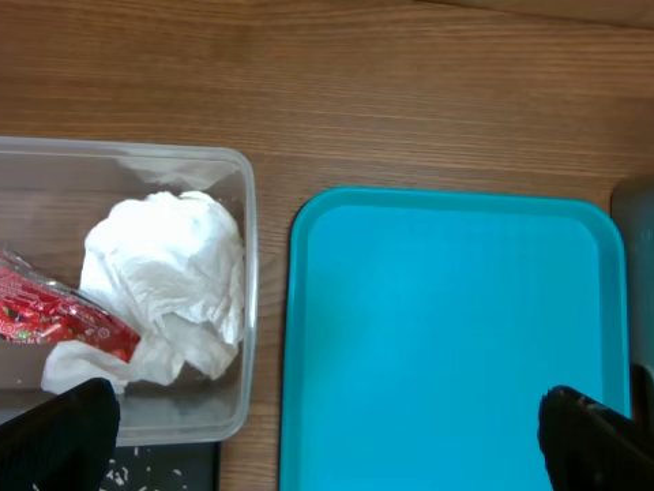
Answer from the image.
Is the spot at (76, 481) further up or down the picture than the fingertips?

Down.

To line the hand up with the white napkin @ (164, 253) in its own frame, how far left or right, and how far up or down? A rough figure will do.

Left 0.13 meters, down 0.08 meters.

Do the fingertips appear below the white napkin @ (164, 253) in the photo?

Yes.

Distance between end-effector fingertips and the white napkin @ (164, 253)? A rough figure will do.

Roughly 0.28 meters.

